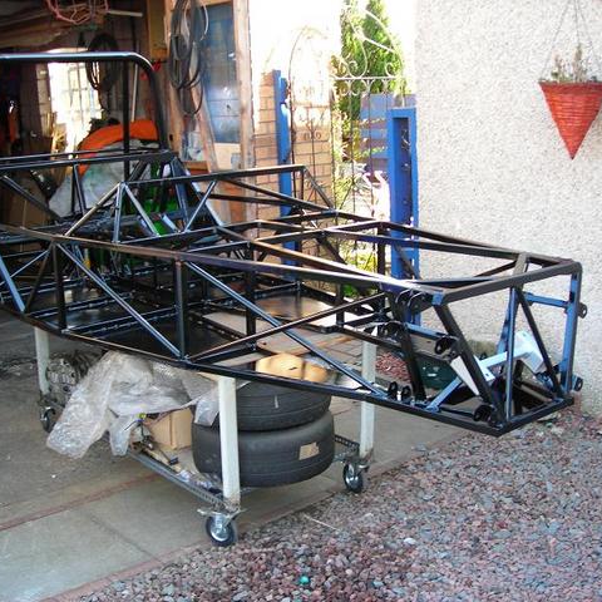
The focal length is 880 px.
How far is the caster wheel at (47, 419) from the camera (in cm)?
434.9
